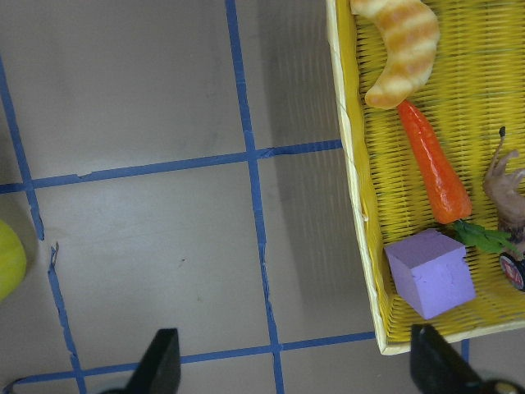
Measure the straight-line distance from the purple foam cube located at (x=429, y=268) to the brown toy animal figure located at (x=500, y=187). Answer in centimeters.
12.3

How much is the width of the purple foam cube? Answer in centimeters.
7.3

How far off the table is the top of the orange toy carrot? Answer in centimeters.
4.3

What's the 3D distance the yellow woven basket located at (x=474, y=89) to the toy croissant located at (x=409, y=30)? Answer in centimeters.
10.7

